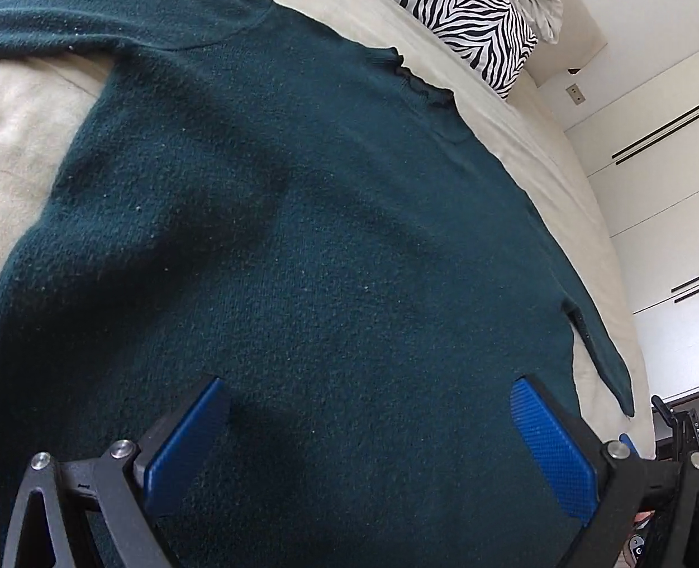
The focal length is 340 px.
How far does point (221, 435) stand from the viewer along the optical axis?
4.40 inches

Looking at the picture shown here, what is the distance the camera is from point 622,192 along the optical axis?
1.55 m

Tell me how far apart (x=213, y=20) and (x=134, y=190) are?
6.00 inches

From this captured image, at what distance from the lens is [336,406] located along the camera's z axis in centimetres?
14.5

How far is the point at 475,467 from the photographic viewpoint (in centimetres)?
18.2

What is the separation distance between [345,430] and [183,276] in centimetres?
9.5

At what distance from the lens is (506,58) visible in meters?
0.66

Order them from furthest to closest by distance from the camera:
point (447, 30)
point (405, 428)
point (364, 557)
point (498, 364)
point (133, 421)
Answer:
point (447, 30)
point (498, 364)
point (405, 428)
point (364, 557)
point (133, 421)

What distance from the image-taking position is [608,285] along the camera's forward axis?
2.116ft

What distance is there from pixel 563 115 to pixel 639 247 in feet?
3.76

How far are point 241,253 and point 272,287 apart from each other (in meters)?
0.02

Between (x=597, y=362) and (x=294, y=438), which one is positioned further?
(x=597, y=362)

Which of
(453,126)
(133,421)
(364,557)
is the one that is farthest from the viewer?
(453,126)

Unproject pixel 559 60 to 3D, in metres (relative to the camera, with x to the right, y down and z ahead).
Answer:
(1.242, -1.339, 1.433)

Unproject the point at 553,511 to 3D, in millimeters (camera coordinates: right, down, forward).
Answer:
(176, 205, 213)

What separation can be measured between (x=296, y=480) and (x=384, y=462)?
4.7 centimetres

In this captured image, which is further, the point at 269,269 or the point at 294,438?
the point at 269,269

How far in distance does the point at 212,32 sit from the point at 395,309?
0.22 metres

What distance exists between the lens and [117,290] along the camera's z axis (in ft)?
0.35

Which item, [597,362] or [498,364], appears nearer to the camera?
[498,364]

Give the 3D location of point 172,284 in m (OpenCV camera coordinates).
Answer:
(-0.070, 0.000, 0.123)

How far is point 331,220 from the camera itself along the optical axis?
18.7 centimetres

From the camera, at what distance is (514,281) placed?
0.969 ft
